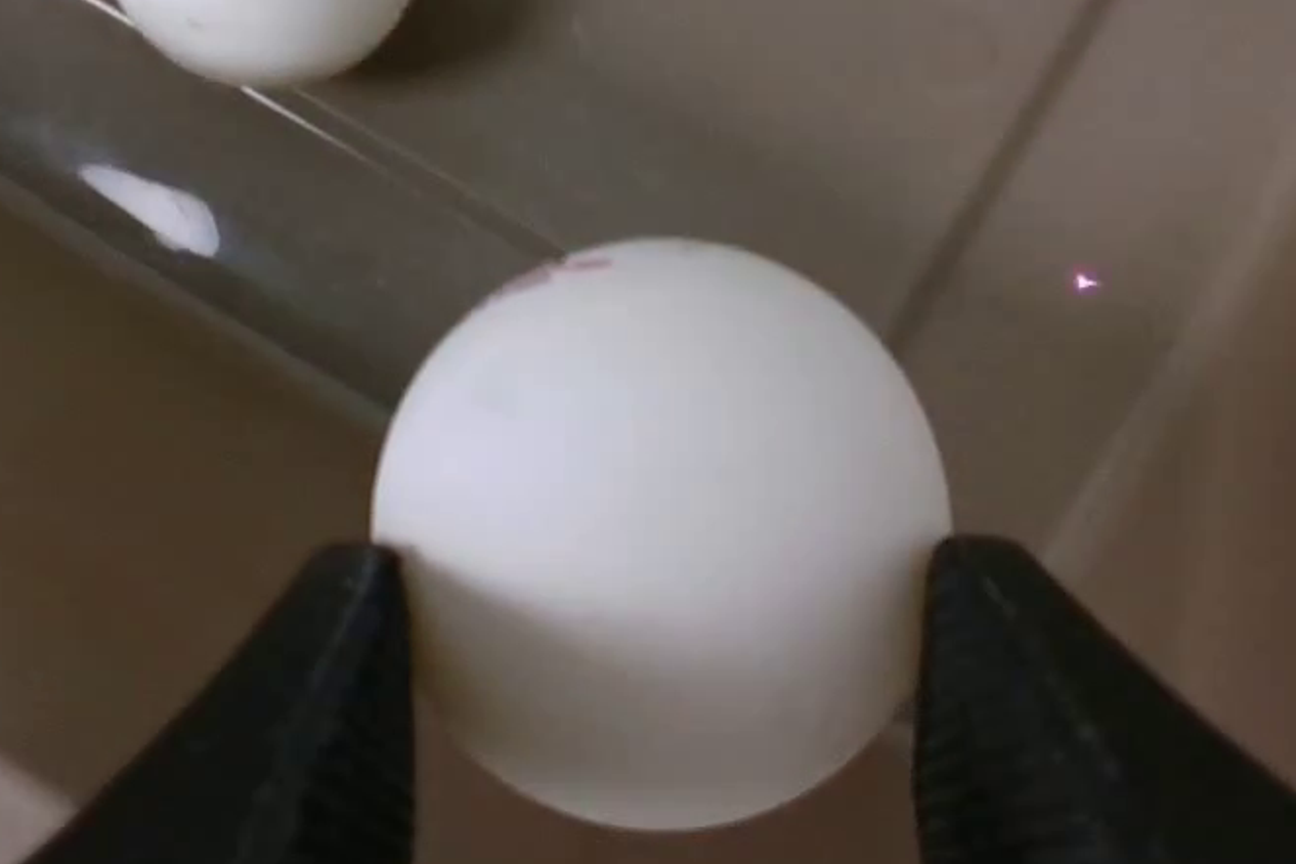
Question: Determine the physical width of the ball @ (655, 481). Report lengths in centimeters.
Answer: About 3.5 centimeters.

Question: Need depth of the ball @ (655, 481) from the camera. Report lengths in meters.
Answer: About 0.108 meters.

